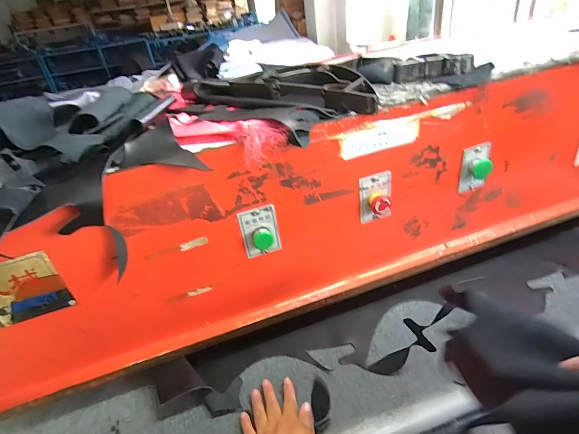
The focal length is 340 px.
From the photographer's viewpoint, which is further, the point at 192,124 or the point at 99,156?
the point at 192,124

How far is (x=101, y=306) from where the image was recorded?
1.760ft

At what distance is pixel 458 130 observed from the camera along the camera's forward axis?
592mm

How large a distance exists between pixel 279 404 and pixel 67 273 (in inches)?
14.97

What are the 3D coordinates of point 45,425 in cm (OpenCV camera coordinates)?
(-40.9, 35.1, 57.5)

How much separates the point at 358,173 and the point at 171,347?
1.460 ft

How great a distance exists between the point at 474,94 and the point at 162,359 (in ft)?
2.327

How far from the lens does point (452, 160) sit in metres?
0.625

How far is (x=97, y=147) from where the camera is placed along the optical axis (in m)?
0.485

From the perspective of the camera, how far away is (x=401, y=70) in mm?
586

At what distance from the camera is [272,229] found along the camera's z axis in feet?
1.871

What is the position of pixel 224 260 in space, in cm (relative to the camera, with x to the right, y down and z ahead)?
(-12.0, 8.1, 63.4)

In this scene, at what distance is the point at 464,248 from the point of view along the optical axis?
730 millimetres

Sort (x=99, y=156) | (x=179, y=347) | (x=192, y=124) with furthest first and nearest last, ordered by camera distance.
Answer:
1. (x=179, y=347)
2. (x=192, y=124)
3. (x=99, y=156)

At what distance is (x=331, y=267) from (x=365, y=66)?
1.301ft

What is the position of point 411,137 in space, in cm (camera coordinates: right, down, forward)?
(20.5, -13.3, 57.3)

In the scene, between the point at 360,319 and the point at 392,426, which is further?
the point at 360,319

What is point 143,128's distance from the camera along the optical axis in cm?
51.0

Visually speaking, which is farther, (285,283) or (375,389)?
(285,283)

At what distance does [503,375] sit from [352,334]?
1.050ft

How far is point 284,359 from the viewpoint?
2.079ft

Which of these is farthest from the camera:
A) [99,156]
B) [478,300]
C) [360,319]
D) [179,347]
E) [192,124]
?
[360,319]

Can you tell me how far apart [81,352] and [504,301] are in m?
0.775
